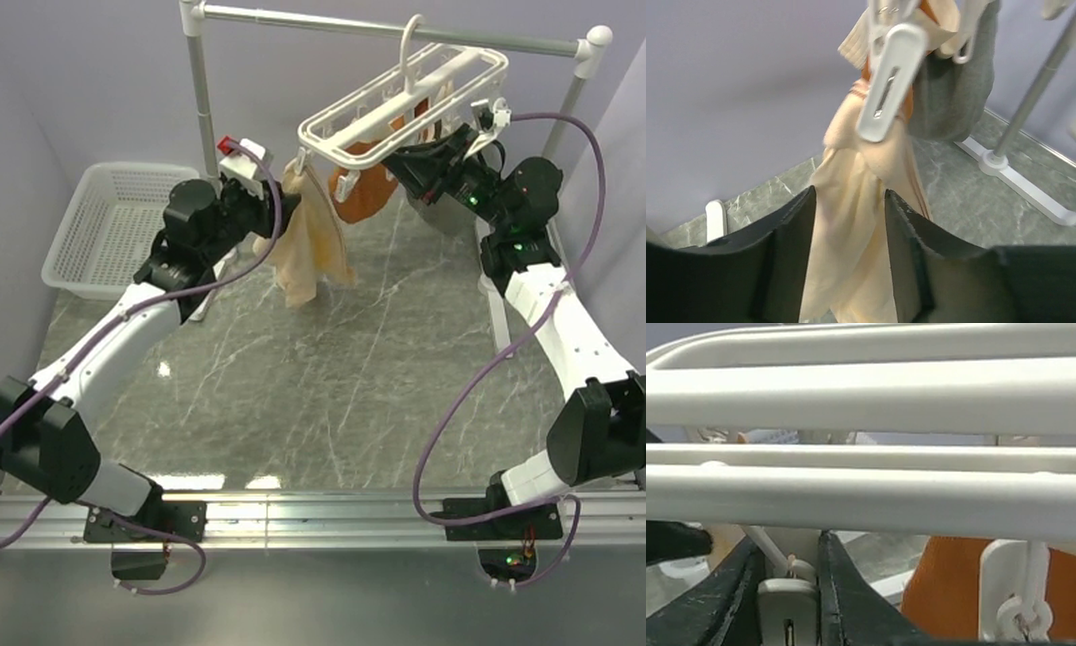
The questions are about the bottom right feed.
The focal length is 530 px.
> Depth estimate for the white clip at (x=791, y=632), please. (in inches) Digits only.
5.1
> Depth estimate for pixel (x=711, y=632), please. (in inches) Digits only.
3.1
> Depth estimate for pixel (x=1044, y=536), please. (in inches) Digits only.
4.1
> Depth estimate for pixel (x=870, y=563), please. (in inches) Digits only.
29.2
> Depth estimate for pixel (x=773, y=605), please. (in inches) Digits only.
4.9
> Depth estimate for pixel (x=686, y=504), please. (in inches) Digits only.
4.4
